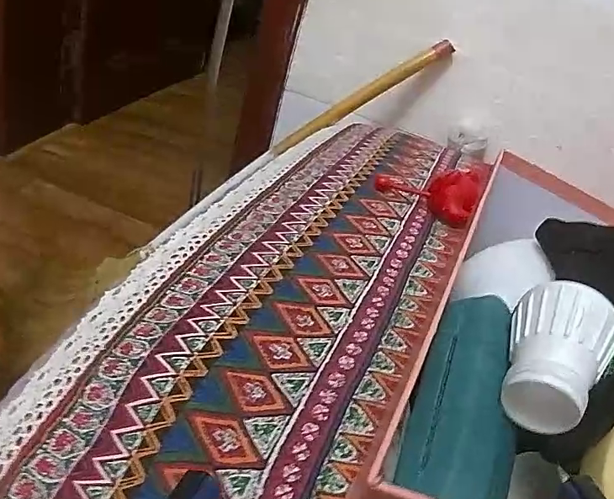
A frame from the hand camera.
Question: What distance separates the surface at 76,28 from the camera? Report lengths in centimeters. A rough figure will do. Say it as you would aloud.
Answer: One hundred thirty centimetres.

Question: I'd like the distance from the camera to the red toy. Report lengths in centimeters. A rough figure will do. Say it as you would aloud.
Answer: Fifty centimetres.

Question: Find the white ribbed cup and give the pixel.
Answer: 554,358

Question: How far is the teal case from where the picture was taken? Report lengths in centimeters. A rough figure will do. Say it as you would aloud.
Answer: Twenty-one centimetres.

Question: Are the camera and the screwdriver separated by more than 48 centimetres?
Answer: Can't see any screwdriver.

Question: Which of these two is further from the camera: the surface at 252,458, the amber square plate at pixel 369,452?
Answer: Not found.

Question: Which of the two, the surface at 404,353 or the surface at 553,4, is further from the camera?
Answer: The surface at 553,4.

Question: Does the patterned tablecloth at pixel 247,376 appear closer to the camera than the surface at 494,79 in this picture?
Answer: Yes.

